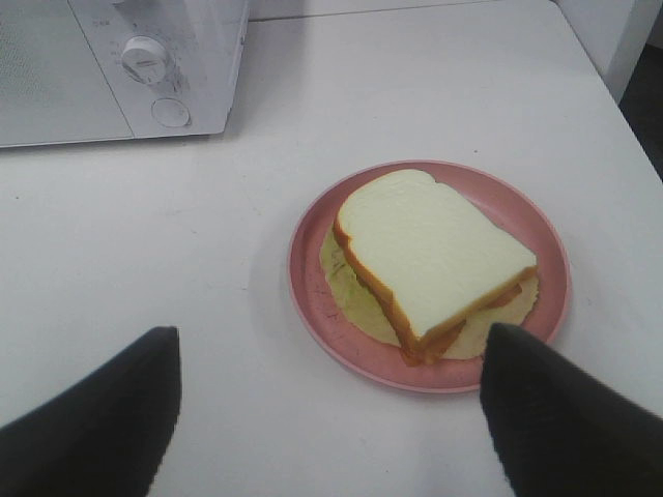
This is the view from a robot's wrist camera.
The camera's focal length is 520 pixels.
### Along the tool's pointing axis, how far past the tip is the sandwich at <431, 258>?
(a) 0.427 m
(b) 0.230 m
b

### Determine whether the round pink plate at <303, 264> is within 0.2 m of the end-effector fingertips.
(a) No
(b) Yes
a

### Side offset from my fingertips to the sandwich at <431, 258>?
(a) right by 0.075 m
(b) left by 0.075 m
a

